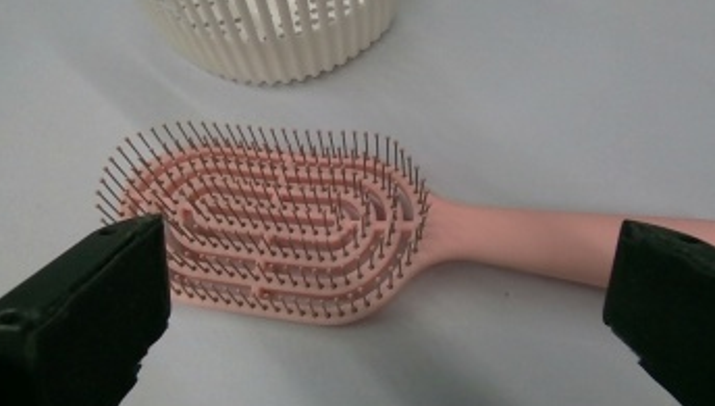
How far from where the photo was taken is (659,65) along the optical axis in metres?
0.209

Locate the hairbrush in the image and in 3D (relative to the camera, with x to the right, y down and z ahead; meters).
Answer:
(296,232), at (-0.023, 0.011, 0.170)

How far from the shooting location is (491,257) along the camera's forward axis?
0.154m

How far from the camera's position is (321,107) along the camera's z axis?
211 millimetres

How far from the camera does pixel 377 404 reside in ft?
0.496

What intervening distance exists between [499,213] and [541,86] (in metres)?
0.085

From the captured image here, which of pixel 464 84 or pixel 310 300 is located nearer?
pixel 310 300

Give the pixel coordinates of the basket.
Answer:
(265,9)

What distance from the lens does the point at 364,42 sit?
0.217 m

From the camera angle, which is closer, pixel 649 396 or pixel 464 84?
pixel 649 396

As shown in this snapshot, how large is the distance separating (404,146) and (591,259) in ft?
0.280

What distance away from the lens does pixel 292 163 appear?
18.8cm

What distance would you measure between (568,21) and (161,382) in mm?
243

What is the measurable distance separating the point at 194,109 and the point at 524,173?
15.5 cm

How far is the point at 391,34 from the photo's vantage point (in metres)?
0.231

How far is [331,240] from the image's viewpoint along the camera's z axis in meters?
0.165

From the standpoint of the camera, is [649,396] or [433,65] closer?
[649,396]

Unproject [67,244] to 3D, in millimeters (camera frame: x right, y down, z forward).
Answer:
(-124, 18, 188)

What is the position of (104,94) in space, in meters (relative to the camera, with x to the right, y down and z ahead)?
(-0.130, -0.056, 0.226)
